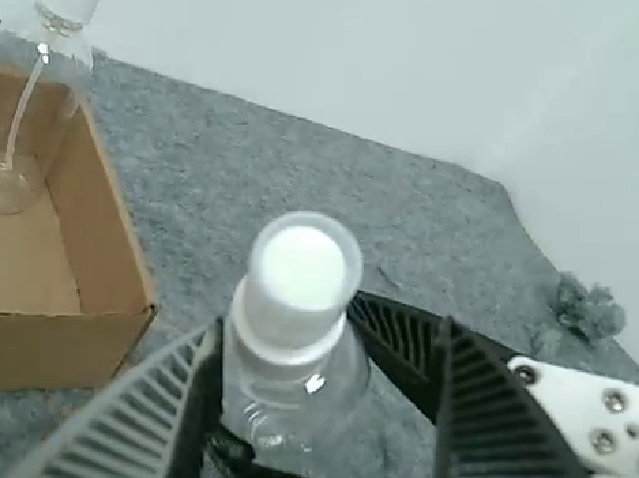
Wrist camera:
**Which is closest to the camera between the point at (412, 135) and the point at (605, 327)?**
the point at (605, 327)

**Estimate the camera's range to the point at (478, 435). Report lengths in m. A rough figure will do.**
around 0.09 m

**What's the depth of the point at (98, 36) in this frame? Report lengths in m. A rough figure will do.**
around 0.54 m

**Tell me the distance from the camera to the point at (526, 78). Report lengths in m. A rough figure will do.**
around 0.76 m

**Quick one: depth of the point at (626, 52)? Report lengths in m. A rough figure will do.**
around 0.73 m

**need distance the point at (626, 52) to the point at (526, 78)
Report lengths in m. A rough figure will do.**
around 0.11 m

**Find the distance between the point at (250, 66) and the camera. Report lengths in m. A rough figure will do.**
around 0.61 m

**What's the spatial distance between the point at (250, 66) and the point at (412, 135)? Report lengths in m. A rough figure will do.**
around 0.25 m

